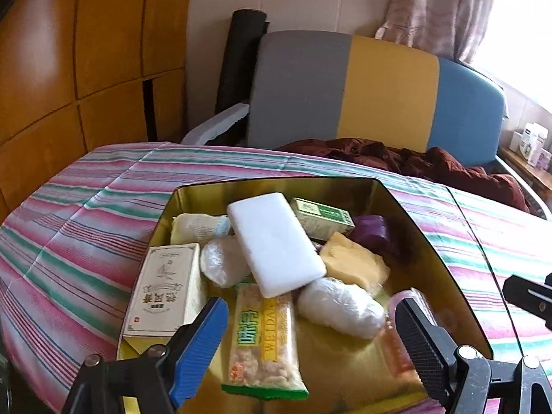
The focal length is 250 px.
<question>Please work out how wide the white foam block is.</question>
<answer>58 mm</answer>
<question>how far away is the yellow sponge from the camera in this shot</question>
<answer>233 mm</answer>
<question>What's the camera's distance to the white foam block?</question>
<answer>204 mm</answer>
